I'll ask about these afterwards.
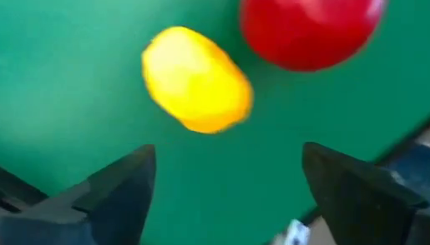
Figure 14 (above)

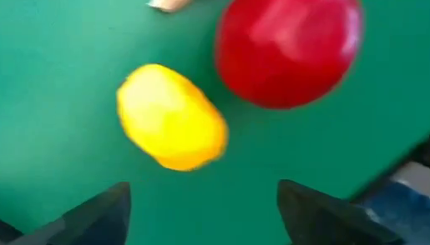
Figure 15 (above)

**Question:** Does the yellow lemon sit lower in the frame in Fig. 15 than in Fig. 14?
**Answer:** yes

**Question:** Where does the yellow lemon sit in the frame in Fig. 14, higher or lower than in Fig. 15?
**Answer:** higher

